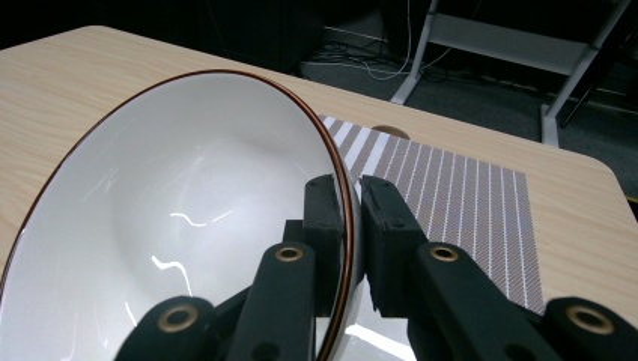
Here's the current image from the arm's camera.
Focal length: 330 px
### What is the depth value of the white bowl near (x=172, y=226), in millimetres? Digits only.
155

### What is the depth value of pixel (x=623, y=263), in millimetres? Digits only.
273

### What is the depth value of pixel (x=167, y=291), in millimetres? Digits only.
152

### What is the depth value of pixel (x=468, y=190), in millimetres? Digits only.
325

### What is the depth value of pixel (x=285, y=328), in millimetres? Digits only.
50

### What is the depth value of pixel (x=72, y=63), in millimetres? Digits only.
449

